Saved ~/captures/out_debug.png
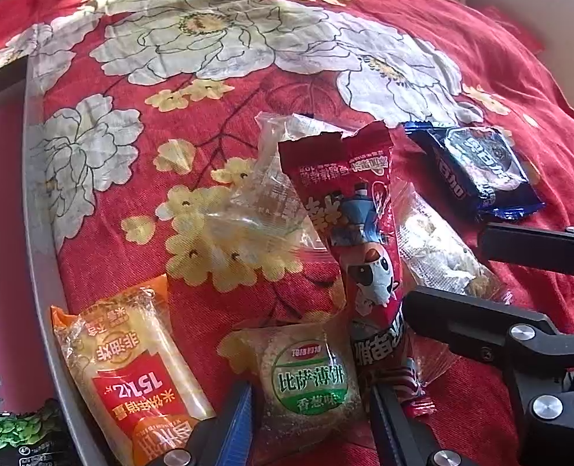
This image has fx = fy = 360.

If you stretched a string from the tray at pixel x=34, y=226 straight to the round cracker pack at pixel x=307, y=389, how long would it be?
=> Close to 12.5cm.
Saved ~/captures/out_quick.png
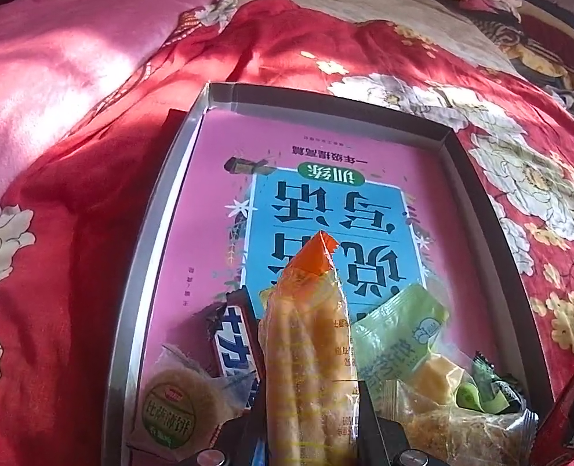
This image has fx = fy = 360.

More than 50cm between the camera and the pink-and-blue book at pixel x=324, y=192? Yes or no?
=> no
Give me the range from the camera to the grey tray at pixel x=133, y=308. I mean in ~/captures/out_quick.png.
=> It's roughly 15.5cm from the lens.
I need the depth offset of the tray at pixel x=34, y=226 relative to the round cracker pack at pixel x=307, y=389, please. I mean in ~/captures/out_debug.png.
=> It's 2.0cm deeper.
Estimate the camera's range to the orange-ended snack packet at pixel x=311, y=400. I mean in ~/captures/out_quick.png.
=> About 8.5cm from the camera.
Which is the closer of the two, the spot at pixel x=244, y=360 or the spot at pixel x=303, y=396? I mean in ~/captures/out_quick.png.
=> The spot at pixel x=303, y=396 is nearer.
